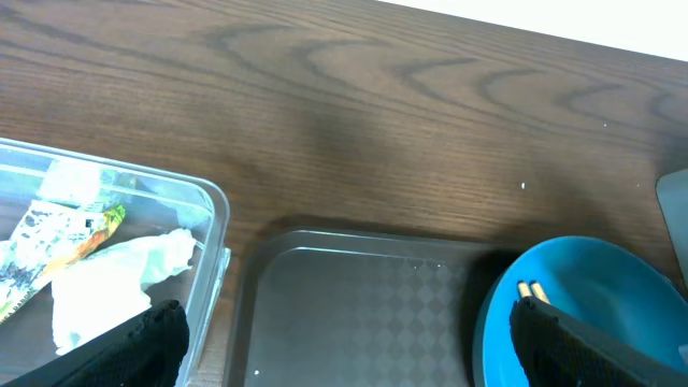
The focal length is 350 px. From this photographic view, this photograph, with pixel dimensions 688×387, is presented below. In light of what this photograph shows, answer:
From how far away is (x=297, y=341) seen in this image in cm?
26.0

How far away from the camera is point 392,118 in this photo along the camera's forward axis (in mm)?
356

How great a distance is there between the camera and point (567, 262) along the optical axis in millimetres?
302

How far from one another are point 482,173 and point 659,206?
0.214 metres

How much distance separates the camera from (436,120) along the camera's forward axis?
36.5 centimetres

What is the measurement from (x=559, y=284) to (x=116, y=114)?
42.1 centimetres

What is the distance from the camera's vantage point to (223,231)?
0.609 ft

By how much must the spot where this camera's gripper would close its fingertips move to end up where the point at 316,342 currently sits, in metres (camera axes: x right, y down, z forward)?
(-0.022, 0.078, 0.167)

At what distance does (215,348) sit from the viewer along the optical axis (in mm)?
249

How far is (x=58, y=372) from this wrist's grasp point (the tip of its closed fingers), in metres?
0.060

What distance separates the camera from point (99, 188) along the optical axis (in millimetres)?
215

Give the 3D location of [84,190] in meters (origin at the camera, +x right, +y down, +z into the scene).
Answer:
(-0.169, -0.002, 0.223)

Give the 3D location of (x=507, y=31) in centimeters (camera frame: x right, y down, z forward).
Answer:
(20.4, -20.5, 43.9)

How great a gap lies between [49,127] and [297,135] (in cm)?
20.4

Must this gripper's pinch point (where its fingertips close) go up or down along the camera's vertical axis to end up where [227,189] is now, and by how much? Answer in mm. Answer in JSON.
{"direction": "up", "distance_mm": 37}

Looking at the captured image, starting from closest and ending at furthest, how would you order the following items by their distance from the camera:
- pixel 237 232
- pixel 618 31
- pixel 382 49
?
pixel 237 232 → pixel 382 49 → pixel 618 31

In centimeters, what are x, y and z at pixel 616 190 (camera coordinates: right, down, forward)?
(29.5, -0.3, 37.8)

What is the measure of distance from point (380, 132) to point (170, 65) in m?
0.211

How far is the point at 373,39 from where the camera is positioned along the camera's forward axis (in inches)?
15.39

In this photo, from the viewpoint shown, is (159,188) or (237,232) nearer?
(159,188)

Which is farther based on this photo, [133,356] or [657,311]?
[657,311]

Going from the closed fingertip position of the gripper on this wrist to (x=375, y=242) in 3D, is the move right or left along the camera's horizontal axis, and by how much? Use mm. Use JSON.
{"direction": "right", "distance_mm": 26}

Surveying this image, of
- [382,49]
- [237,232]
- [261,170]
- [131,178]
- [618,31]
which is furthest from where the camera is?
[618,31]

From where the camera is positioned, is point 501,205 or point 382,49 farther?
point 382,49

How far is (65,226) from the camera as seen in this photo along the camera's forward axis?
220 millimetres

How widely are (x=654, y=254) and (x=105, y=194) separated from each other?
1.619ft

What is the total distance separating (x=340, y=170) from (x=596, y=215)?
10.71 inches
